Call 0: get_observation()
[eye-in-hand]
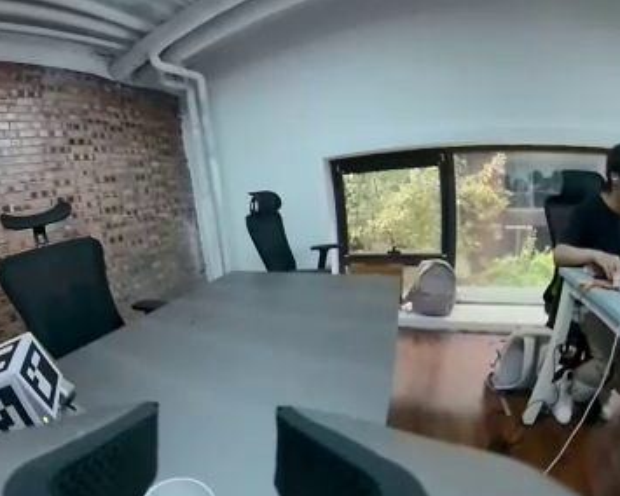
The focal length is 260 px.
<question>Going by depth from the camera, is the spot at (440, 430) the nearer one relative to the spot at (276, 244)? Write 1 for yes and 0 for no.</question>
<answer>1</answer>
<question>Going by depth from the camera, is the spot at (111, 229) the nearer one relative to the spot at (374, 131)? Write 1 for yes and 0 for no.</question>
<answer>1</answer>
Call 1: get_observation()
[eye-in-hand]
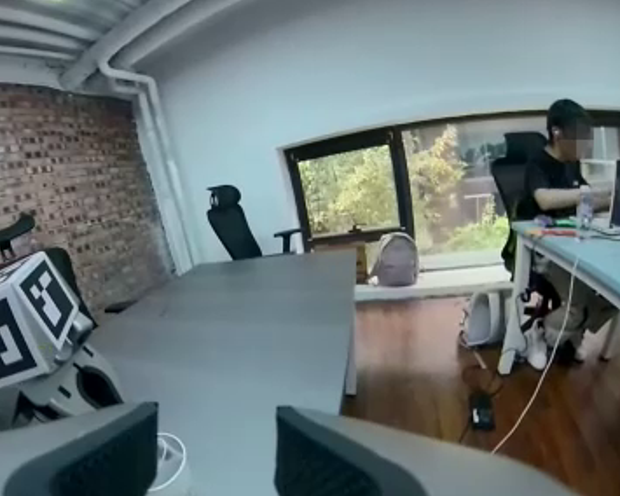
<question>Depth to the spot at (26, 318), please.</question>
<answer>roughly 10 cm</answer>
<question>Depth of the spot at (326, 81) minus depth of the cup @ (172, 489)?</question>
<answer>roughly 165 cm</answer>
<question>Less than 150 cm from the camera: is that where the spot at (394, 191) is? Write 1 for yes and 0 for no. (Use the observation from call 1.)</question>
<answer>0</answer>
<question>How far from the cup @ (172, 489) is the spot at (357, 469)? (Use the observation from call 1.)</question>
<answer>roughly 22 cm</answer>
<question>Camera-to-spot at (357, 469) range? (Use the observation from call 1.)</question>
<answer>roughly 7 cm</answer>
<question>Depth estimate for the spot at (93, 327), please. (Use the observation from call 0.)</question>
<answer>roughly 83 cm</answer>
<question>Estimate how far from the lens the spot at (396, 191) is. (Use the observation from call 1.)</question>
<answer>roughly 210 cm</answer>
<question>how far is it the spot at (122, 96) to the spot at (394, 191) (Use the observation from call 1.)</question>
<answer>roughly 244 cm</answer>
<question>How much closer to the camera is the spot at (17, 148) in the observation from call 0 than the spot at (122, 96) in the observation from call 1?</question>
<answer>97 cm</answer>
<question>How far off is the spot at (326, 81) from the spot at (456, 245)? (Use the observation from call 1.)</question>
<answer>roughly 155 cm</answer>
